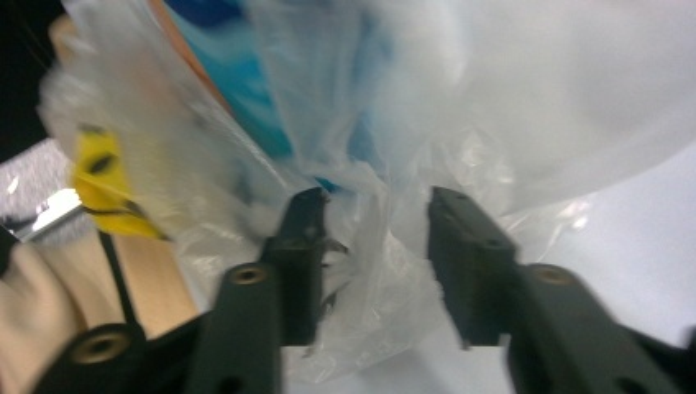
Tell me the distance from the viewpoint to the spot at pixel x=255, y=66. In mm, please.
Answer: 99 mm
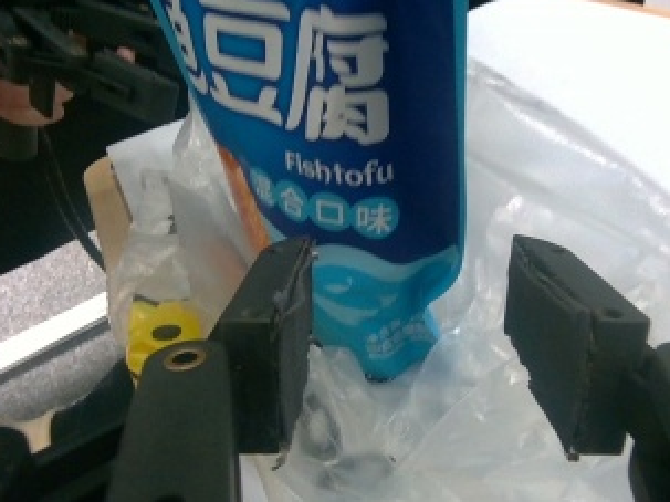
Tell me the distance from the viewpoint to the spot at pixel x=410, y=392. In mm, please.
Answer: 213 mm
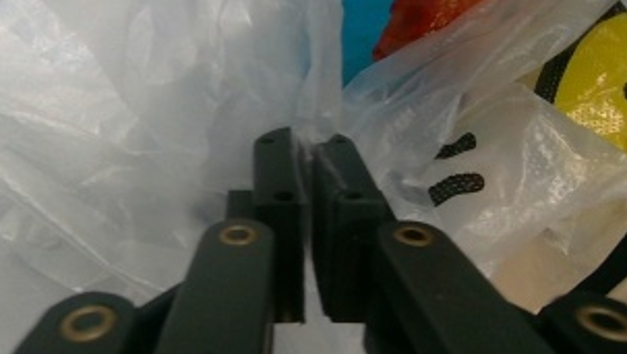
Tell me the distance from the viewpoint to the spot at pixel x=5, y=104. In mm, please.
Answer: 96 mm
